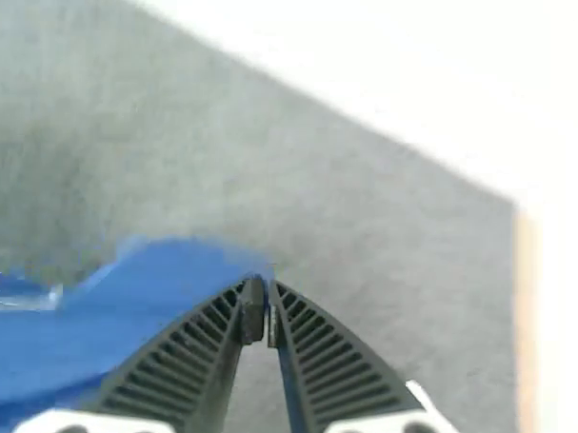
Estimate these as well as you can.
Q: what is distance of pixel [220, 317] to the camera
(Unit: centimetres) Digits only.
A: 11.1
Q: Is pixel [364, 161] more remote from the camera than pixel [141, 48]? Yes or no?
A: yes
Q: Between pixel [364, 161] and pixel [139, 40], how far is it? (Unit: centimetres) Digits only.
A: 27.0
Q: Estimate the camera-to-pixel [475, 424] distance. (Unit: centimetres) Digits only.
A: 45.4
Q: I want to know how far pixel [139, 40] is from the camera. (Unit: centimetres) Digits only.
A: 42.6
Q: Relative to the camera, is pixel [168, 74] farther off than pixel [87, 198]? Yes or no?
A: yes
